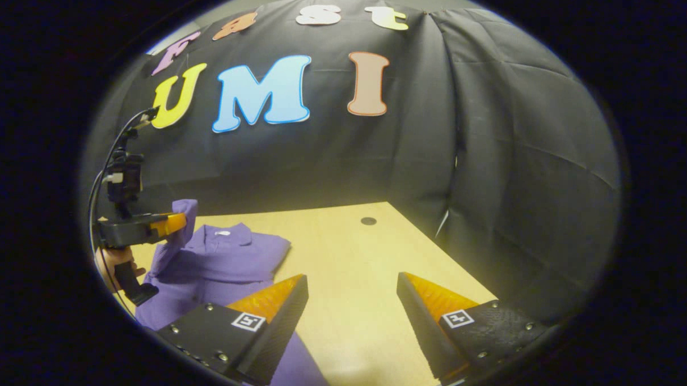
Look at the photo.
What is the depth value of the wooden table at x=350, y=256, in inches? I'd estimate 16.2 in.
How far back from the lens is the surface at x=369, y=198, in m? Roughly 0.709 m from the viewpoint.
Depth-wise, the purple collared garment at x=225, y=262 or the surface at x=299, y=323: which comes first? The closer one is the surface at x=299, y=323.
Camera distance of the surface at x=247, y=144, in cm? Its depth is about 51.0 cm.
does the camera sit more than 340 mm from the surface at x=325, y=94 Yes.
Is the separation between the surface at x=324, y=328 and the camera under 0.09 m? No.
